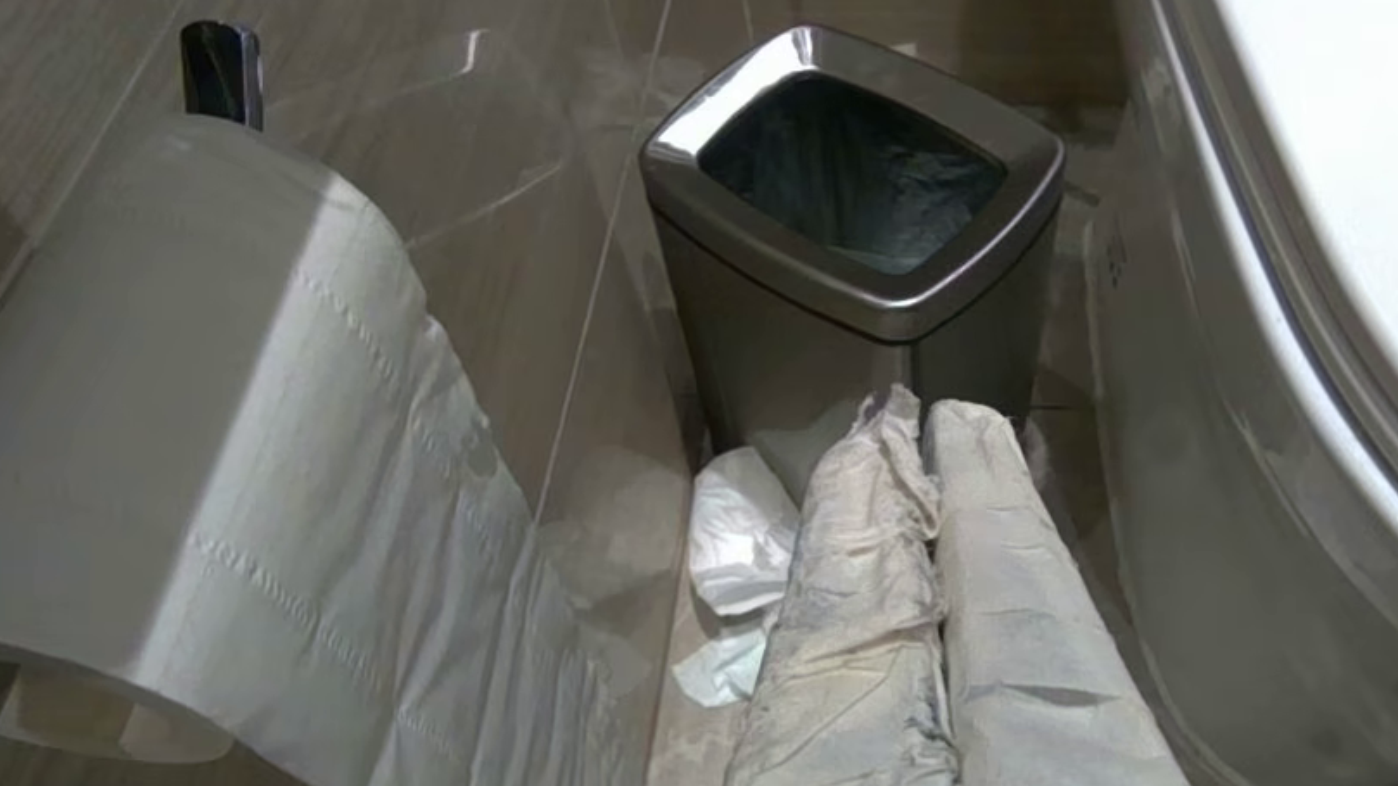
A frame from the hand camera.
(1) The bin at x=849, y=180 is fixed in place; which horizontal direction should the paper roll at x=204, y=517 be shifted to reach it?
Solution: right
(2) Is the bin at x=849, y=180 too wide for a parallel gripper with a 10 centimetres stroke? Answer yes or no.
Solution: yes
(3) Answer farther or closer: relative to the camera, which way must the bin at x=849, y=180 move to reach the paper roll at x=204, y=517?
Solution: closer
